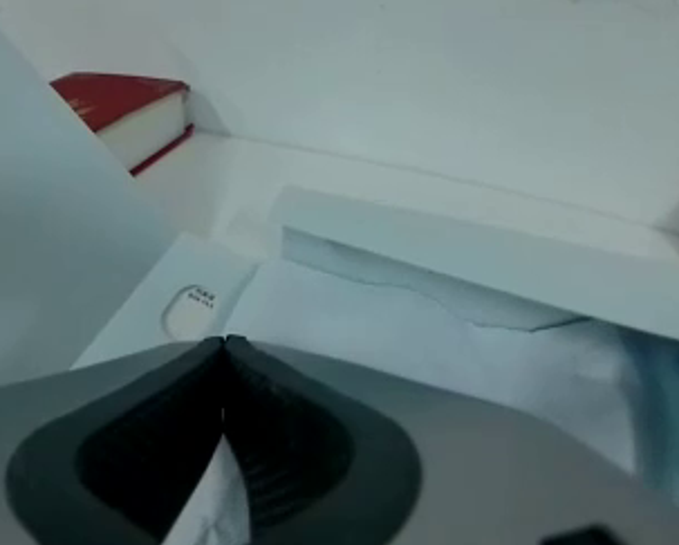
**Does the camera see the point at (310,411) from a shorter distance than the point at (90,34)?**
yes

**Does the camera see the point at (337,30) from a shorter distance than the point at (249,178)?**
yes

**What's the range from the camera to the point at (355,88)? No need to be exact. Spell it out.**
twenty-three centimetres

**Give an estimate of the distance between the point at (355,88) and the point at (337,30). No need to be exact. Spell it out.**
four centimetres

